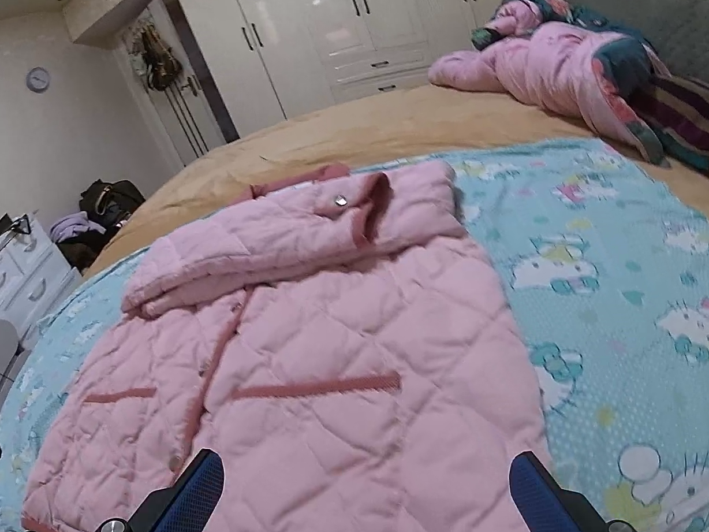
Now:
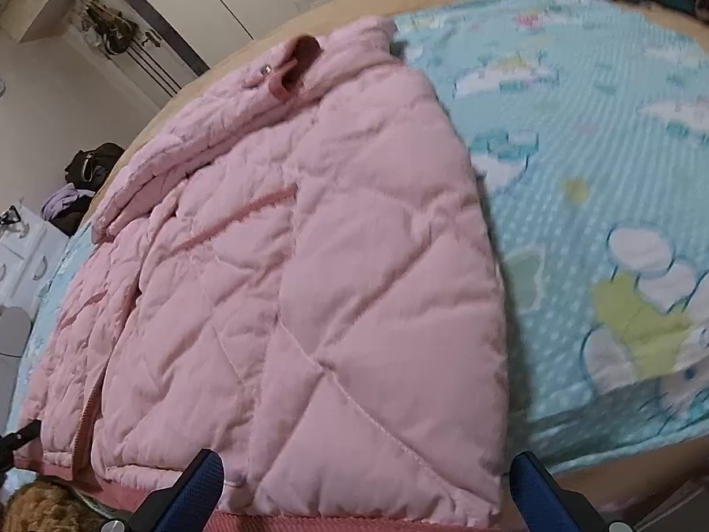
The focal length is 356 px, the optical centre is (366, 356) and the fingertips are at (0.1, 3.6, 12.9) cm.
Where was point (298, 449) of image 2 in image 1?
out of view
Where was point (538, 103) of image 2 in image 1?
[582, 312]
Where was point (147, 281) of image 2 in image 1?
[218, 405]
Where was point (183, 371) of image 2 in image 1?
[310, 531]
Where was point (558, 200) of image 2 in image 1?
[593, 426]
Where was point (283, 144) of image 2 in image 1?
[376, 315]
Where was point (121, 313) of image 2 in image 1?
[185, 428]
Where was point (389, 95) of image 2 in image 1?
[472, 292]
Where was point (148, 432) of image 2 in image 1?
out of view
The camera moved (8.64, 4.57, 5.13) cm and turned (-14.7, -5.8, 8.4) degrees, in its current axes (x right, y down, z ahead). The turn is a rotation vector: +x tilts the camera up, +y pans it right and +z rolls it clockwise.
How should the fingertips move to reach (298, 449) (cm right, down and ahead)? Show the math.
Same point in image 1: out of view, so can't triangulate
Depth ≈ 11.0 cm
Right of the camera ≈ -2.2 cm
Down from the camera ≈ 3.0 cm
From the fingertips = (right, down, depth) − fingertips = (-2.2, 3.0, 11.0) − (0.1, 3.6, 12.9) = (-2.3, -0.6, -1.9) cm
Would closing now pinch that exact spot? maybe
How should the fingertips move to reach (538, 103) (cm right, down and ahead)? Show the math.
Same point in image 1: (582, 312)
Lens distortion: too large to triangulate
Depth ≈ 18.3 cm
Right of the camera ≈ 12.3 cm
Down from the camera ≈ -18.1 cm
From the fingertips = (right, down, depth) − fingertips = (12.3, -18.1, 18.3) − (0.1, 3.6, 12.9) = (12.2, -21.7, 5.4) cm
Would closing now pinch that exact spot? no
